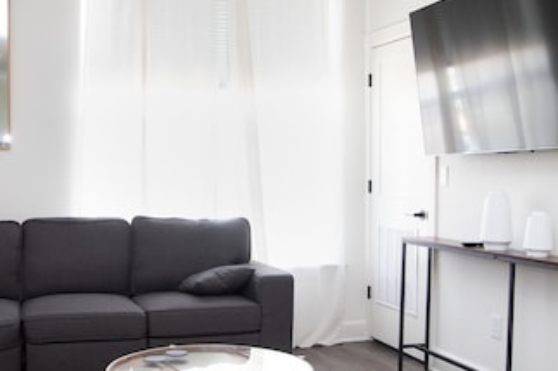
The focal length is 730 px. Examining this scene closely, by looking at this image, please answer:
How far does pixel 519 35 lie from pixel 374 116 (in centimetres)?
172

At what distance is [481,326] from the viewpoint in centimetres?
412

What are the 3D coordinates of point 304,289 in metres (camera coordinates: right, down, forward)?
(0.17, 0.71, 5.08)

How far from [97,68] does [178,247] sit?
1254mm

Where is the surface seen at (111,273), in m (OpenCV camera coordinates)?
(-1.01, 0.53, 4.36)

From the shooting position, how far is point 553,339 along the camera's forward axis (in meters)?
3.58

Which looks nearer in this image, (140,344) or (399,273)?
(140,344)

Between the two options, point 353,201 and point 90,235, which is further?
point 353,201

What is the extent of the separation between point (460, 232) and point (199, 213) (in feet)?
5.45

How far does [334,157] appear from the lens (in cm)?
517

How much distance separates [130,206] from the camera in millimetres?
4677

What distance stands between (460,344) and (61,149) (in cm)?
269

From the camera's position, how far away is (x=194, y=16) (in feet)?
15.8

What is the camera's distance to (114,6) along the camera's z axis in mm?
4639

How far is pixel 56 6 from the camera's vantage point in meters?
4.57

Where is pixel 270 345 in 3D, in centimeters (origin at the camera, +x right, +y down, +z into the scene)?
(-5, 90, 411)

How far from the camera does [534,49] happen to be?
3.44 metres

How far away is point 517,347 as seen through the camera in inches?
150

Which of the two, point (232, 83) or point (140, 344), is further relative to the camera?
point (232, 83)

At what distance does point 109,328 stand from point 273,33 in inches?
90.8

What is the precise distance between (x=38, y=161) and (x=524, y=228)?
9.42 feet
